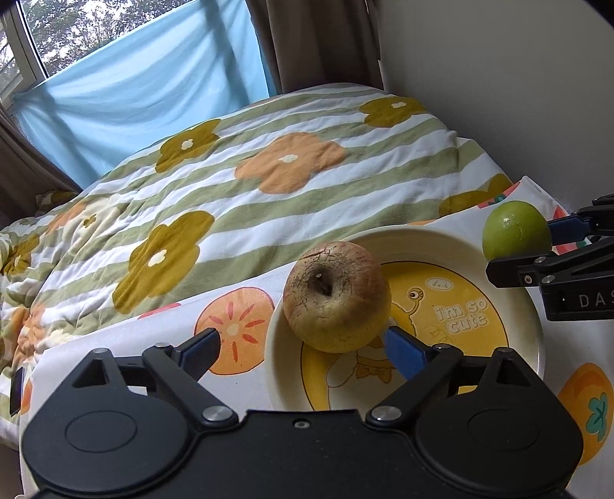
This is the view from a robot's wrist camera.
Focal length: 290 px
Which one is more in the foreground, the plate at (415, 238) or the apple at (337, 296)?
apple
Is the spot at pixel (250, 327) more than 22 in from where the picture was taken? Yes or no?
no
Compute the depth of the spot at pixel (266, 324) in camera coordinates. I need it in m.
0.239
